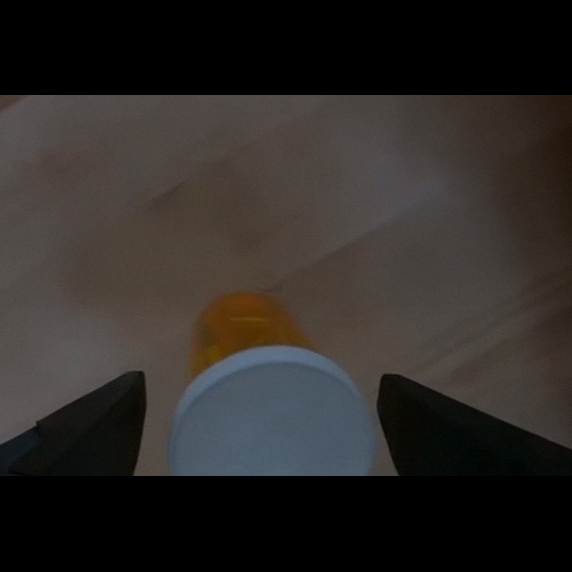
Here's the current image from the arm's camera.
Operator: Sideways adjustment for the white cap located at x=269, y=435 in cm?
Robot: left by 0.2 centimeters
